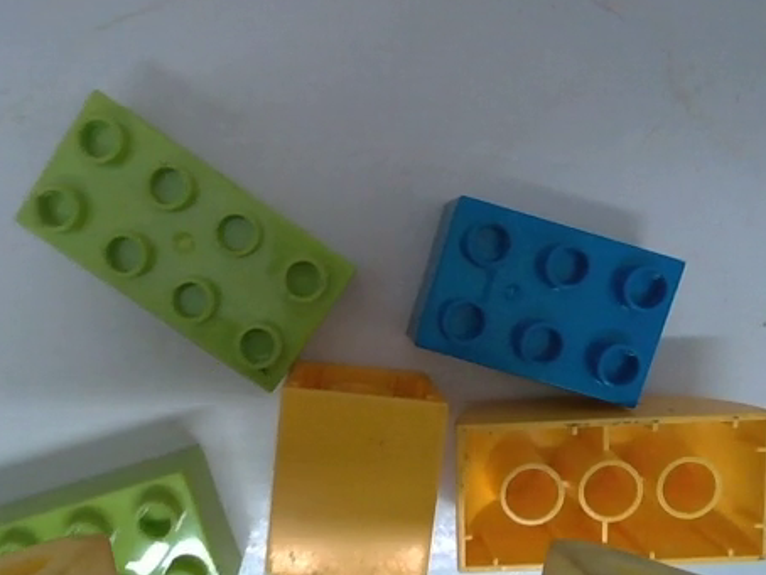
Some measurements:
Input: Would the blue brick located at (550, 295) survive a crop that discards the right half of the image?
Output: No.
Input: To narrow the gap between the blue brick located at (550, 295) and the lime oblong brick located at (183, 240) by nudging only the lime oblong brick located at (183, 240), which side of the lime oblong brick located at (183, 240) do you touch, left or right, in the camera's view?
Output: Left.
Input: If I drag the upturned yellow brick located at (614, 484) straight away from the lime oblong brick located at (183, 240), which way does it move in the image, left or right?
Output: Right.
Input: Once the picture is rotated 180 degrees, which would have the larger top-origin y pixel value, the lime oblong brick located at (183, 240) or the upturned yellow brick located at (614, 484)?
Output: The lime oblong brick.
